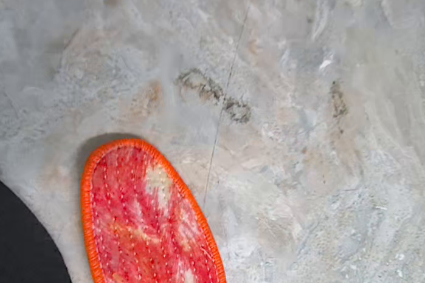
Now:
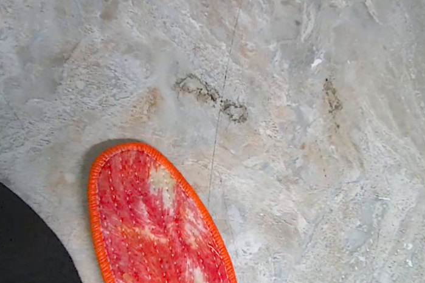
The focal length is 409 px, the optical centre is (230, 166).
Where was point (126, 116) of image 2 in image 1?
[125, 109]
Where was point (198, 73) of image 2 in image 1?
[202, 68]
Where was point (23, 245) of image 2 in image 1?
[12, 238]
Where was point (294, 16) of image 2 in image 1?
[306, 13]
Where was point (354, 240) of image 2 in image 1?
[347, 249]
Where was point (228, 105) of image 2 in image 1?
[231, 104]
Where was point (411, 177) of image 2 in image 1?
[410, 188]
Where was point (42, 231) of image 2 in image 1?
[32, 225]
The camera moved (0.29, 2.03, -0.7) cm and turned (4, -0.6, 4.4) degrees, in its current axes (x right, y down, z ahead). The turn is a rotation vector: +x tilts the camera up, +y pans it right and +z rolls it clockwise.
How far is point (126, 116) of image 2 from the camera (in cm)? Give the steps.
In image 1: (125, 109)
Lens distortion: small
Without the rotation = (125, 109) rotated by (-4, 0.6, -4.4) degrees = (127, 146)
Parallax in y = 146 - 116 = 30 px
Pixels from centre = 146 - 166 = -20 px
Depth = (focal length × move down - pixels from centre × move ahead) / parallax = (409 × 2.03 - (-20) × (-0.7)) / 30 = (830.27 - 14) / 30 = 816.27 / 30 = 27.2 cm
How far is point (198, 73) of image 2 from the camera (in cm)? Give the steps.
In image 1: (202, 68)
Lens distortion: small, but non-square pixels can throw off triangulation
Estimated depth ≈ 28.6 cm
